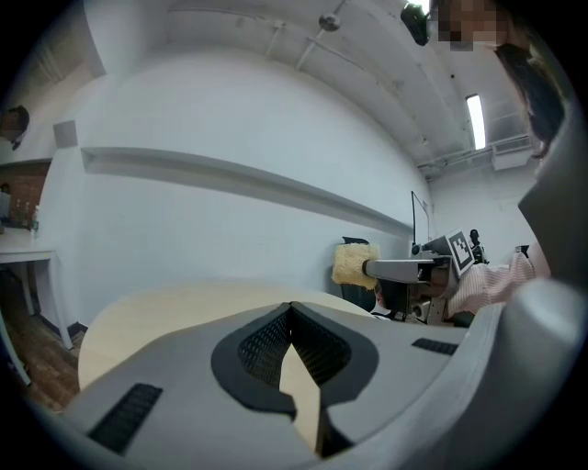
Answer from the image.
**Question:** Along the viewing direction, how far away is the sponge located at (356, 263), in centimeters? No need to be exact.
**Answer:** 19 centimeters

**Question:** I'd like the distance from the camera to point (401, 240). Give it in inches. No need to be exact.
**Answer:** 70 inches

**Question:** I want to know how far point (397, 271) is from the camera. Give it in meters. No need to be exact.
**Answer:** 0.16 meters

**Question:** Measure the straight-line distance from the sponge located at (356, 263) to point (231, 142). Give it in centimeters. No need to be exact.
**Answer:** 92 centimeters

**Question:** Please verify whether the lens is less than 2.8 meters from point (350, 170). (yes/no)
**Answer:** yes

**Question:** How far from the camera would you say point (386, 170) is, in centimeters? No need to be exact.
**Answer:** 148 centimeters

